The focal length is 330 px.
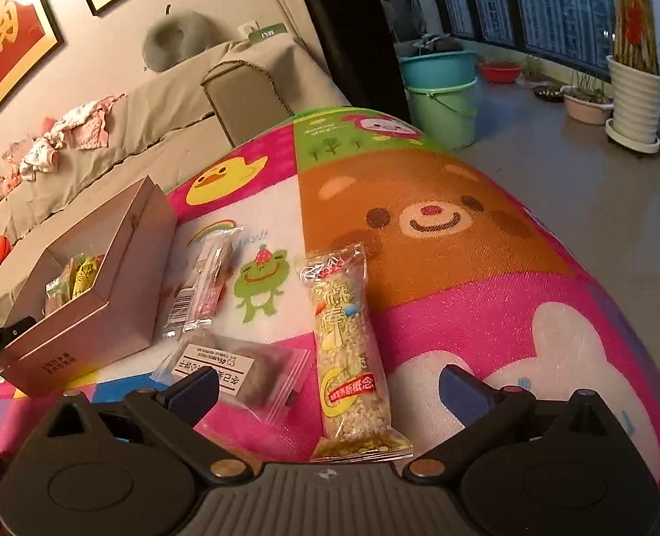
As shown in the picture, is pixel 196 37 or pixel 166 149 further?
pixel 196 37

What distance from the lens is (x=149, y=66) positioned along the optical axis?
1175mm

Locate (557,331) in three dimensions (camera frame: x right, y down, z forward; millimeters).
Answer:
(119, 32, 146)

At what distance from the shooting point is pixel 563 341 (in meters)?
0.141

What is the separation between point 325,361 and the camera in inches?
6.14

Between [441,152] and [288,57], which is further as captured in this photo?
[288,57]

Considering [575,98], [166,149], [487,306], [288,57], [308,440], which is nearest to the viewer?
[308,440]

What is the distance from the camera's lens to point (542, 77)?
1733 millimetres

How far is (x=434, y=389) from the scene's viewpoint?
0.145 meters

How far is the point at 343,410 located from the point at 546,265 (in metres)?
0.158

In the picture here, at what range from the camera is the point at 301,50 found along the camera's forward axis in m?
0.655

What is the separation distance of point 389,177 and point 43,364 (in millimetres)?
355

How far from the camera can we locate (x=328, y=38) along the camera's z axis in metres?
0.932

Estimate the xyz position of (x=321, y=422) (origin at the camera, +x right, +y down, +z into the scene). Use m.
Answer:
(-0.004, 0.074, 0.151)

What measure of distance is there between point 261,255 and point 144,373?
0.130 m

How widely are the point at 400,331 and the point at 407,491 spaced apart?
0.426 feet

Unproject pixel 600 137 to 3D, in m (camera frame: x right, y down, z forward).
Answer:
(1.379, -0.692, 1.217)

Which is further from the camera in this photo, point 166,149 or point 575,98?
point 575,98

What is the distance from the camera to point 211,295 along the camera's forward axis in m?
0.243

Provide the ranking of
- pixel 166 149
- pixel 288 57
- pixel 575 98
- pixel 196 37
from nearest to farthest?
pixel 288 57 → pixel 166 149 → pixel 196 37 → pixel 575 98

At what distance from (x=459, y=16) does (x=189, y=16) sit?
109.46 inches

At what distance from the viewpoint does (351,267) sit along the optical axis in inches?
7.86

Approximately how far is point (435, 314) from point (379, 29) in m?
1.265
